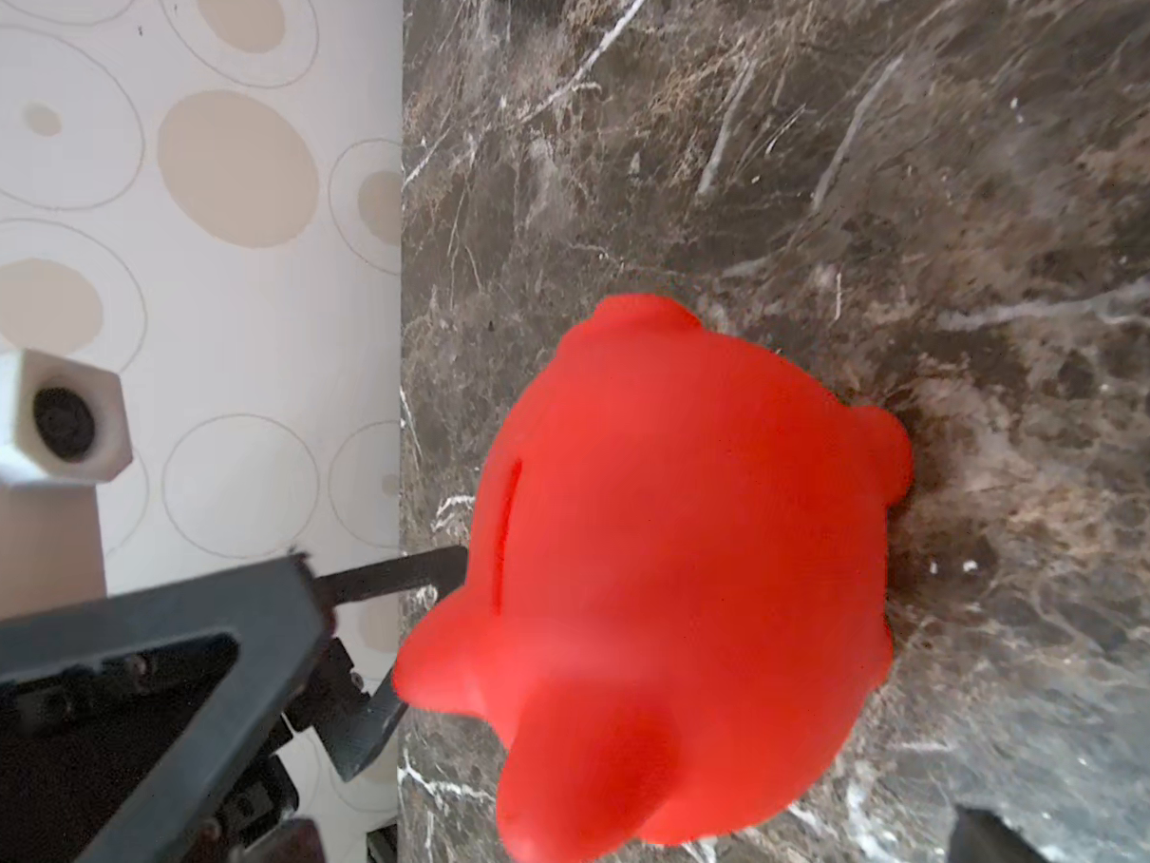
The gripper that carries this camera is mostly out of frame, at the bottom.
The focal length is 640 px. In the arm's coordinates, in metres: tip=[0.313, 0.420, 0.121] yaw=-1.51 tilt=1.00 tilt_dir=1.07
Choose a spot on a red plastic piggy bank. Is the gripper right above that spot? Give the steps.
Red plastic piggy bank: at (662, 639)
Spot straight below the gripper: (980, 705)
Gap right in the picture ≈ -0.017 m
Gap up in the picture ≈ 0.024 m
Picture right, in the arm's axes = (cos(yaw), sin(yaw)) = (cos(-1.51), sin(-1.51)) = (0.061, -0.998)
Picture up, in the arm's axes = (-sin(yaw), cos(yaw)) = (0.998, 0.061)
Move = gap right × picture right + gap up × picture up = -0.017 × (0.061, -0.998) + 0.024 × (0.998, 0.061) = (0.023, 0.018) m
New position = tip + move = (0.313, 0.420) + (0.023, 0.018) = (0.336, 0.438) m
Length of the move = √(0.023² + 0.018²) = 0.029 m
Lined up (within 0.02 m)? 0.029 ≥ 0.02, so no
